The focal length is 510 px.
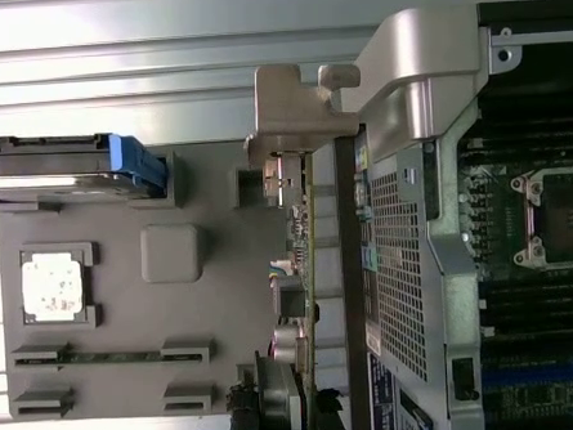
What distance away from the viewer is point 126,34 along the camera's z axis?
39.0cm

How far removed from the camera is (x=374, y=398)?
1.241 ft

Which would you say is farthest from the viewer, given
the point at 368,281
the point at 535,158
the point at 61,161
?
the point at 535,158

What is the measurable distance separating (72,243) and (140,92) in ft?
0.416

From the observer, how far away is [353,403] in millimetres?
379

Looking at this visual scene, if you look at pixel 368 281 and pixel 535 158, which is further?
pixel 535 158

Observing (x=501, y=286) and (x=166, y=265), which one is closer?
(x=166, y=265)

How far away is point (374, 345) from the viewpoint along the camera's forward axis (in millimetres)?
362

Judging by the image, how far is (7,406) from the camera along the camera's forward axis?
37.7 cm

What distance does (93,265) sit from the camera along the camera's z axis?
1.221 ft

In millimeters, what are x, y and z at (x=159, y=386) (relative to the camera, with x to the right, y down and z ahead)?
(-99, 134, 379)

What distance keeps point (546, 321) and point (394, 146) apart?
207mm

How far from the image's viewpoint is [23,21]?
38.5 centimetres

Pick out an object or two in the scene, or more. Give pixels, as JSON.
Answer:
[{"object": "gpu", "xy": [292, 327]}]

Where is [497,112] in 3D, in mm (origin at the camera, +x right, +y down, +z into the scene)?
(153, -73, 383)

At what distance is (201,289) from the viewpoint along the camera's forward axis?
38.5 cm

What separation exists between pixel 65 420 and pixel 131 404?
0.177ft

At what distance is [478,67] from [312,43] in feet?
0.622
